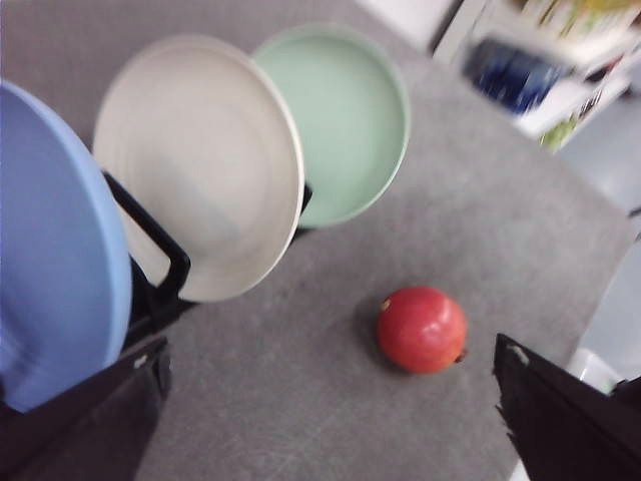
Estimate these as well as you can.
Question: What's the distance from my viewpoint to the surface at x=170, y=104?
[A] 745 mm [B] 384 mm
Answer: [B]

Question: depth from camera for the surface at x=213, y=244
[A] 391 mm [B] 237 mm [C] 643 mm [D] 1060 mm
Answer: [A]

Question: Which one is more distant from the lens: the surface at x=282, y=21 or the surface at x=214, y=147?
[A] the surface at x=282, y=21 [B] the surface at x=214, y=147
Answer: [A]

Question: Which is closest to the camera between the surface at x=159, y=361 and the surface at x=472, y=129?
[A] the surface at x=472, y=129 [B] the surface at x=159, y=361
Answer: [B]

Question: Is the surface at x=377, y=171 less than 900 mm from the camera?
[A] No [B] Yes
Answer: [B]

